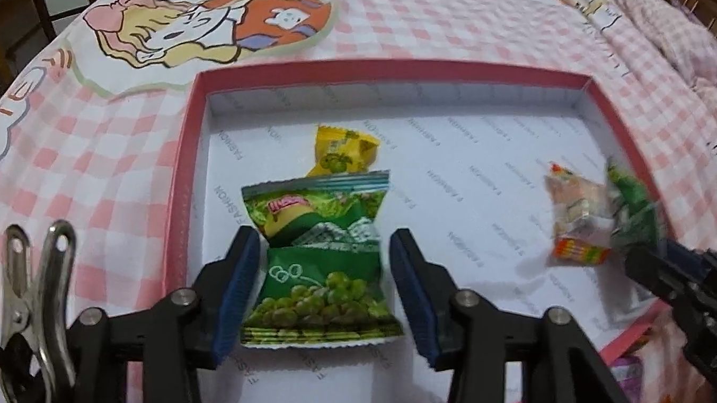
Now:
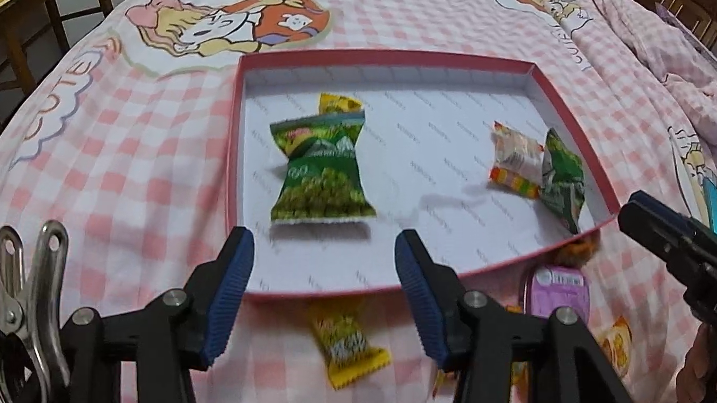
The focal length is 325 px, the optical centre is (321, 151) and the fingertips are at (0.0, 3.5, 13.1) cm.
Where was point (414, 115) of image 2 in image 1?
[451, 155]
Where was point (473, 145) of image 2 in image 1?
[527, 197]
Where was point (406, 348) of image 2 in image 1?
out of view
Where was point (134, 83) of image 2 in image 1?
[82, 107]
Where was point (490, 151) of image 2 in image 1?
[547, 205]
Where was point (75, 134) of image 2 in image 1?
[4, 185]
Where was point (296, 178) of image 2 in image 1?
[283, 282]
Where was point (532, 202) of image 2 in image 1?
[595, 272]
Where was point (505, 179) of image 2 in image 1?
[571, 251]
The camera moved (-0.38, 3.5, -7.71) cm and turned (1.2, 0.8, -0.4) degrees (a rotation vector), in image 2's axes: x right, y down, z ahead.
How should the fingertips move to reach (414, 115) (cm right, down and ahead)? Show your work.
Match in image 1: (451, 155)
Lens distortion: small
With the camera's turn undone = (451, 155) rotated by (-1.2, -0.8, 0.4) degrees = (446, 163)
Shift in y = 163 - 115 = 48 px
Pixels from centre = 163 - 151 = 12 px
Depth = (focal length · move down - pixels from centre · move ahead) / shift = (325 · 3.5 - 12 · (-7.71)) / 48 = (1137.5 - (-92.52)) / 48 = 1230.02 / 48 = 25.6 cm
Right of the camera ≈ 7.6 cm
Down from the camera ≈ -2.9 cm
Offset = (right, down, depth) - fingertips = (7.6, -2.9, 25.6) - (0.0, 3.5, 13.1) = (7.6, -6.4, 12.5) cm
Would closing now pinch that exact spot? no
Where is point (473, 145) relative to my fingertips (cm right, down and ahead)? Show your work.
Match in image 1: (527, 197)
Lens distortion: too large to triangulate
Depth ≈ 23.4 cm
Right of the camera ≈ 11.8 cm
Down from the camera ≈ -0.5 cm
Offset = (right, down, depth) - fingertips = (11.8, -0.5, 23.4) - (0.0, 3.5, 13.1) = (11.8, -4.0, 10.3) cm
Would closing now pinch that exact spot? no
